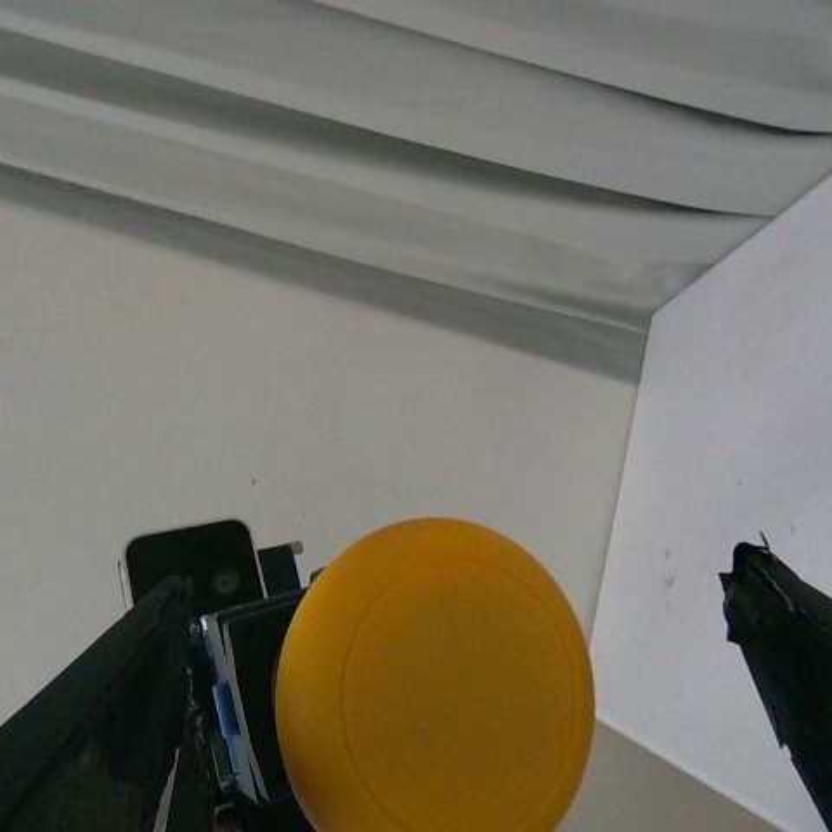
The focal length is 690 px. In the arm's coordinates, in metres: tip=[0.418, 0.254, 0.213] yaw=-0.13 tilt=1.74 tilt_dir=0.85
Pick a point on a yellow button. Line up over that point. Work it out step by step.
Yellow button: at (434, 694)
Where the gripper would land: right of the image
Offset right in the image ≈ -0.009 m
Offset up in the image ≈ -0.024 m
Image right, in the arm's axes = (cos(yaw), sin(yaw)) = (cos(-0.13), sin(-0.13)) = (0.992, -0.130)
Image up, in the arm's axes = (-sin(yaw), cos(yaw)) = (0.130, 0.992)
Move = offset right × image right + offset up × image up = -0.009 × (0.992, -0.130) + (-0.024) × (0.130, 0.992) = (-0.012, -0.023) m
Goal = tip + move = (0.418, 0.254) + (-0.012, -0.023) = (0.406, 0.231) m
Length of the move = √((-0.012)² + (-0.023)²) = 0.026 m
Lined up before the move (within 0.02 m)? 0.026 ≥ 0.02, so no
